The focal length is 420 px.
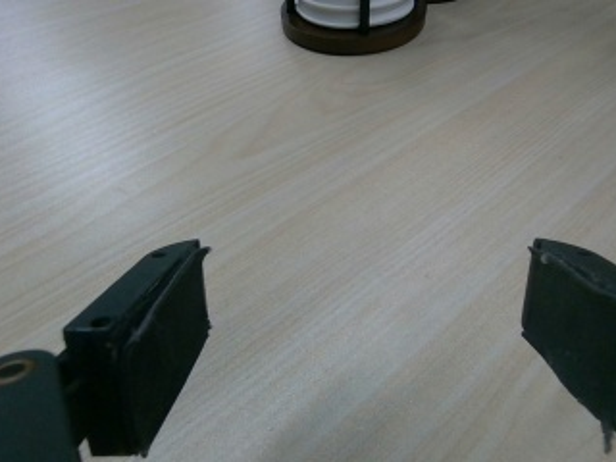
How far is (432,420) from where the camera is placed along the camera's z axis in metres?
0.13

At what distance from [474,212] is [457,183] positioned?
2.0cm

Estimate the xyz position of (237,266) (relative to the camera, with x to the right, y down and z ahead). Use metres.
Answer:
(-0.033, 0.017, 0.202)

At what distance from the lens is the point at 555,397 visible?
125 mm

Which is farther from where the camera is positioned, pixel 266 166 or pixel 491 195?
pixel 266 166

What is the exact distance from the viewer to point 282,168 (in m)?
0.24

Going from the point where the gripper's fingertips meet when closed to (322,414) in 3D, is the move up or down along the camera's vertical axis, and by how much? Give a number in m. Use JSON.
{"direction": "down", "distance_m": 0.057}

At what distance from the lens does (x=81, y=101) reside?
1.270 feet

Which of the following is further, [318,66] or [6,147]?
[6,147]

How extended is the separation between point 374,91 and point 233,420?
199 mm

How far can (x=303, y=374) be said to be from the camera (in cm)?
15.8

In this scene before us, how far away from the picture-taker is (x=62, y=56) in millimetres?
473

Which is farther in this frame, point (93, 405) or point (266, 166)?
point (266, 166)

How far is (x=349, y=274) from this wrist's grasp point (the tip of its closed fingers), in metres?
0.07

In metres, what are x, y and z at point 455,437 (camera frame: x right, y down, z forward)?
(0.046, 0.065, 0.128)

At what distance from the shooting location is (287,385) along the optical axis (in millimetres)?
157

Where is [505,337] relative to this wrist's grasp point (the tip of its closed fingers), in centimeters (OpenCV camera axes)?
(5.2, 3.0, 2.9)

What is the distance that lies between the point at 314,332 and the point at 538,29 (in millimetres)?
229

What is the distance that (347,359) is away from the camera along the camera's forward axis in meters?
0.15

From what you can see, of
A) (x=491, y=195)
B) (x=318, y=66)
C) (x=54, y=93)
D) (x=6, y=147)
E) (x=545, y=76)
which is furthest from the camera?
(x=54, y=93)

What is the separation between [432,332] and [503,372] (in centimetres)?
2.7

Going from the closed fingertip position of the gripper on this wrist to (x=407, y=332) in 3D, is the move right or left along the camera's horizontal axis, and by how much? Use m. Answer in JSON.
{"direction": "right", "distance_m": 0.021}

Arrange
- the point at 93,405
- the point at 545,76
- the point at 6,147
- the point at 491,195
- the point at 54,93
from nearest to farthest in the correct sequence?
the point at 93,405 → the point at 491,195 → the point at 545,76 → the point at 6,147 → the point at 54,93

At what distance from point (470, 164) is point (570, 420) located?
0.12 m

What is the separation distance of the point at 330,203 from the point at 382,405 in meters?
0.10

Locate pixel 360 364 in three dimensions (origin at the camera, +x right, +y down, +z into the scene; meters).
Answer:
(0.020, 0.049, 0.153)

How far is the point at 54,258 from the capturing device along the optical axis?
0.25 meters
